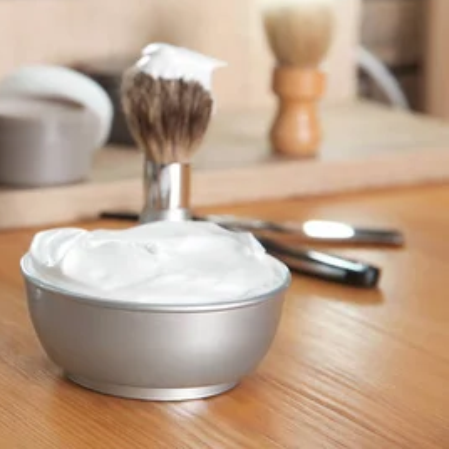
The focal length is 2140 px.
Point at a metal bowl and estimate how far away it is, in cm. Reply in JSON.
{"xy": [151, 339], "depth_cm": 74.2}
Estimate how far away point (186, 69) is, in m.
0.874
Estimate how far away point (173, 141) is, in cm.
88.2
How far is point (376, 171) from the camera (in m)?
1.057
